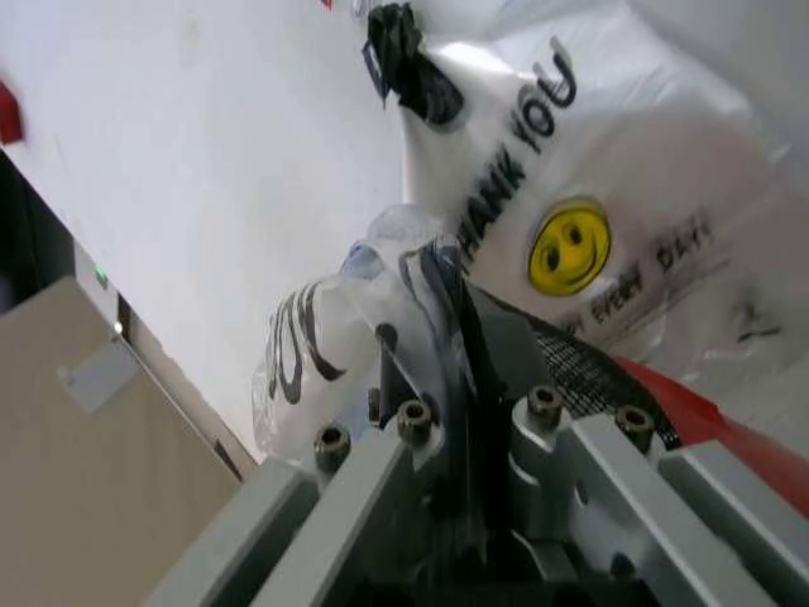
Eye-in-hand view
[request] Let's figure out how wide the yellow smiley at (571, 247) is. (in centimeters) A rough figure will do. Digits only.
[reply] 7
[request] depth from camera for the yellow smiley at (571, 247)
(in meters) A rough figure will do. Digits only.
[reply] 0.40
